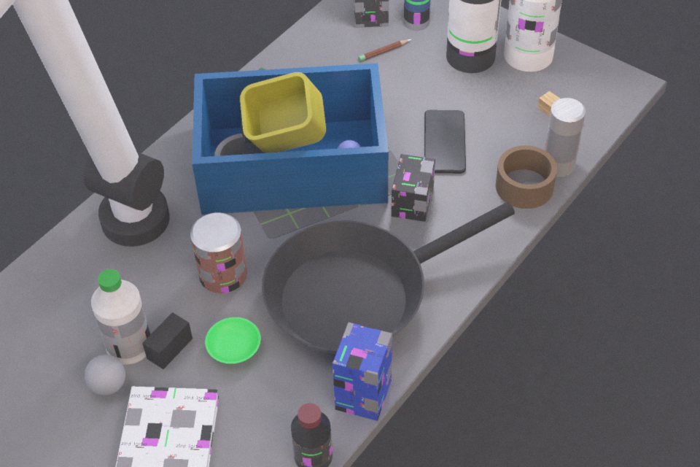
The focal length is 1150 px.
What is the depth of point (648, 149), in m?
2.77
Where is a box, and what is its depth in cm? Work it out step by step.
Location: (413, 187)
Edge pixels: (408, 218), (417, 156)
Size in pixels = √((417 − 408)² + (218 − 156)²) = 63 px
Actual size ≈ 9.9 cm
Depth = focal length × actual size / size in pixels = 1150 × 9.9 / 63 = 180.7 cm
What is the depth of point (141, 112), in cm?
288.7
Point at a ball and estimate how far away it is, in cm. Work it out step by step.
Location: (105, 374)
Edge pixels: (84, 375), (125, 375)
Size in pixels = 125 − 84 = 41 px
Actual size ≈ 5.5 cm
Depth = focal length × actual size / size in pixels = 1150 × 5.5 / 41 = 154.3 cm
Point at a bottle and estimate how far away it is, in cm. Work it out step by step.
Location: (120, 317)
Edge pixels: (98, 323), (143, 308)
Size in pixels = √((143 − 98)² + (323 − 308)²) = 47 px
Actual size ≈ 6.5 cm
Depth = focal length × actual size / size in pixels = 1150 × 6.5 / 47 = 159.0 cm
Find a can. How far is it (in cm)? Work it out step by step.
Location: (219, 252)
Edge pixels: (212, 213), (224, 292)
Size in pixels = √((224 − 212)² + (292 − 213)²) = 80 px
Actual size ≈ 12.4 cm
Depth = focal length × actual size / size in pixels = 1150 × 12.4 / 80 = 178.2 cm
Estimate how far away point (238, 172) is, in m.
1.77
